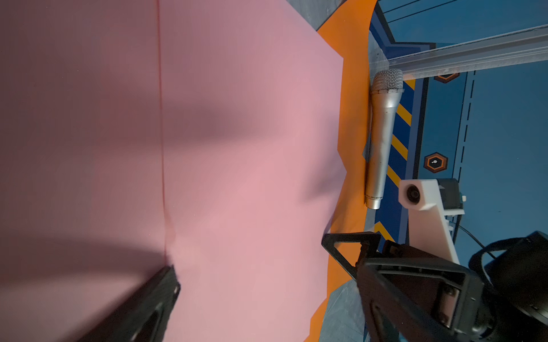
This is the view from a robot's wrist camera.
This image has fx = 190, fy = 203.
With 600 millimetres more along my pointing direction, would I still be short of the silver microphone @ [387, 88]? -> no
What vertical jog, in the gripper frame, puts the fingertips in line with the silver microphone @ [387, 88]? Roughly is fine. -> up: 6 centimetres
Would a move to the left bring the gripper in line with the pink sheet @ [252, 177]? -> yes
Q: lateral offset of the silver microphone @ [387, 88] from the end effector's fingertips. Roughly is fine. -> right: 19 centimetres
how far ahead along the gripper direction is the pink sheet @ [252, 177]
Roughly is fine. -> 5 centimetres
